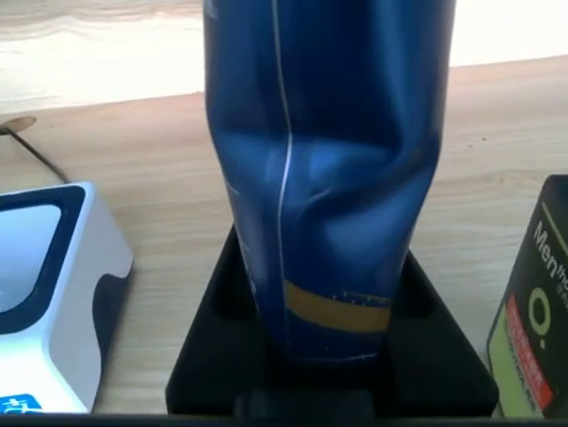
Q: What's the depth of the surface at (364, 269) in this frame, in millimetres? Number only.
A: 61
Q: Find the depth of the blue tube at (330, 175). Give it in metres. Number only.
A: 0.052
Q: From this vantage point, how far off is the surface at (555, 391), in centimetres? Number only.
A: 12.8
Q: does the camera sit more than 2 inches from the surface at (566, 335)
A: Yes
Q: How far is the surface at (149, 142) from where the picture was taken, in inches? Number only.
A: 15.7
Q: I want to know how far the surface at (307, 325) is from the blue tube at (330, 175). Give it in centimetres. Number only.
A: 2.8
